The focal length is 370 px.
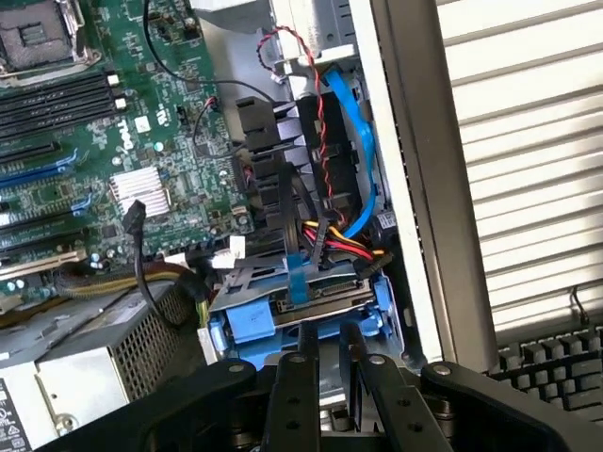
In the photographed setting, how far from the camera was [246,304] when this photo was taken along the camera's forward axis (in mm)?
232

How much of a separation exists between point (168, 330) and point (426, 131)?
9.79 inches

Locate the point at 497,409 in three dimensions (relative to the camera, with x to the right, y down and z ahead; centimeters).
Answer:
(4.7, 4.3, 8.7)

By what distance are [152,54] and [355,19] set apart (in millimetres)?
208

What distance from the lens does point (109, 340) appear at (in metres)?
0.229

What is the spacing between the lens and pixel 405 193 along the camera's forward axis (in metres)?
0.208

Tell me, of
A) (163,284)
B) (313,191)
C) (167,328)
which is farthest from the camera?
(163,284)

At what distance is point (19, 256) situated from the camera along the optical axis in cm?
35.5

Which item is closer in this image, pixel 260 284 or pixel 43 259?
pixel 260 284

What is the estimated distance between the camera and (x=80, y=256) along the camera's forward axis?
0.347 metres

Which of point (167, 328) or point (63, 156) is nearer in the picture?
point (167, 328)

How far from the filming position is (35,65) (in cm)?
33.0

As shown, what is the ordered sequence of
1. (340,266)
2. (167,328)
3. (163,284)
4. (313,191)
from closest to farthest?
(340,266), (313,191), (167,328), (163,284)

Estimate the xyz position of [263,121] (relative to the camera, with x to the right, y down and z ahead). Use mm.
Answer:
(-28, -80, 273)

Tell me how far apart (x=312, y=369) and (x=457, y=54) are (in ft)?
1.221

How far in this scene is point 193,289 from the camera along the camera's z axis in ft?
0.975

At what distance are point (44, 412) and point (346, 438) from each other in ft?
0.755

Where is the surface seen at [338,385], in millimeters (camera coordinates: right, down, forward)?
(24, 100, 238)

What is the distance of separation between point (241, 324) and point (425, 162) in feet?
0.476

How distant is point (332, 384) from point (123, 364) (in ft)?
0.436

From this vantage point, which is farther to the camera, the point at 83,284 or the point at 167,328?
the point at 167,328

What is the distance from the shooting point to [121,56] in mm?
334

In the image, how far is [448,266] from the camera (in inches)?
8.41
